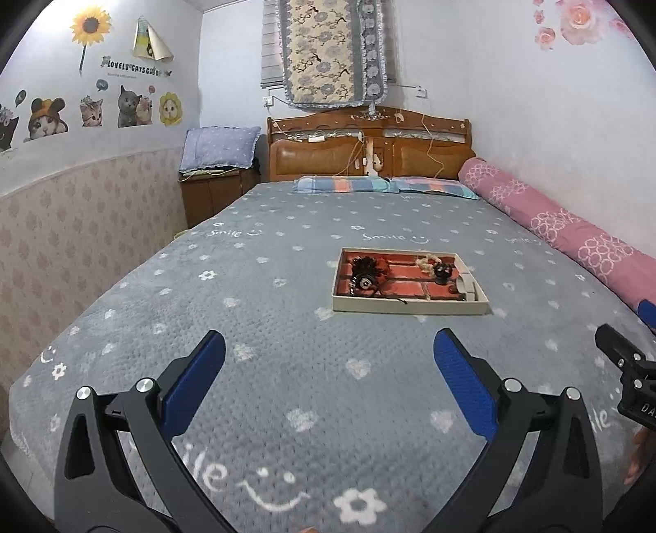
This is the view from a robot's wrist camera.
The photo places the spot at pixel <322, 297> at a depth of 54.9 cm.
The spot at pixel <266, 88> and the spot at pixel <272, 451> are 244.3 cm apart.
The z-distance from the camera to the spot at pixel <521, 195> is 111.1 cm.
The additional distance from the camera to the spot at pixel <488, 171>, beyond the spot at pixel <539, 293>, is 99.3 cm.
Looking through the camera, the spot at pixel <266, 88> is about 181.2 cm away.
